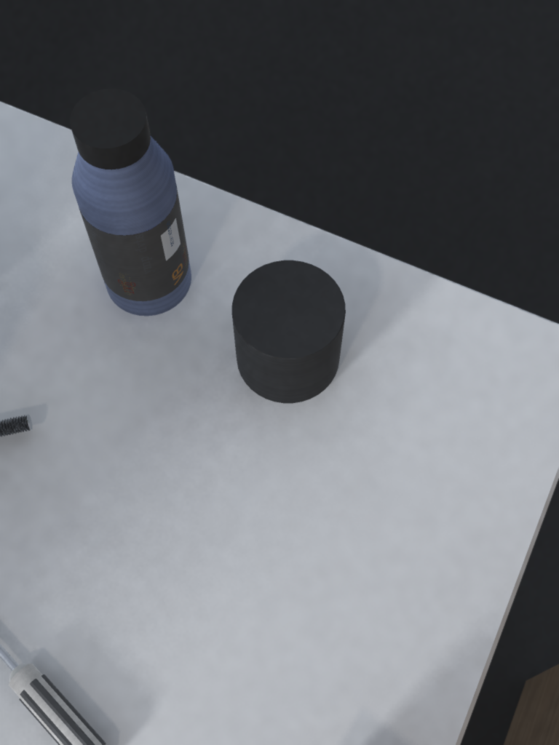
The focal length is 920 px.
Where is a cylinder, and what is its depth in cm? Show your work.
Location: (288, 330)
Edges: (288, 260), (288, 402)
Size in the image = 402 - 260 = 142 px
Real size ≈ 6.8 cm
Distance from the camera = focal length · real size / size in the image = 920 · 6.8 / 142 = 44.1 cm
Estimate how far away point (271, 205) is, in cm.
149.7
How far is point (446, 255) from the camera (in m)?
1.456
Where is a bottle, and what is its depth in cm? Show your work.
Location: (129, 204)
Edges: (82, 217), (176, 187)
Size in the image = √((176 - 82)² + (217 - 187)²) = 99 px
Real size ≈ 4.3 cm
Distance from the camera = focal length · real size / size in the image = 920 · 4.3 / 99 = 40.0 cm
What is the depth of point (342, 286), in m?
0.467
